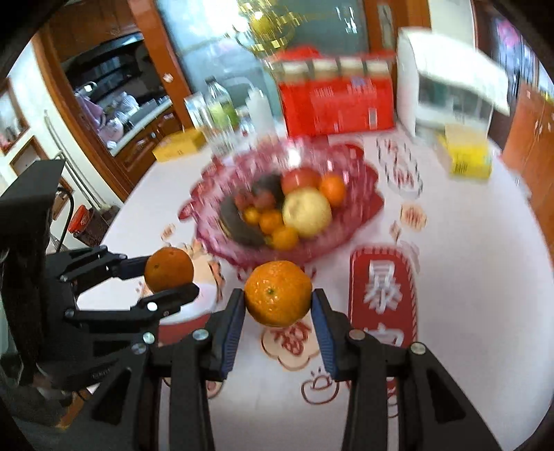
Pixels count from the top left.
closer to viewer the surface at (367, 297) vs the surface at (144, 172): surface at (367, 297)
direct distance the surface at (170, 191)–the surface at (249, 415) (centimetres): 51.7
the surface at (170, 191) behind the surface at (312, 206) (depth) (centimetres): 22.1
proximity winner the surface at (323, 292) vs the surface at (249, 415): surface at (323, 292)
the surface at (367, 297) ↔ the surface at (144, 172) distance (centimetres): 162.6
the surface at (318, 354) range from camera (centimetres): 22.6
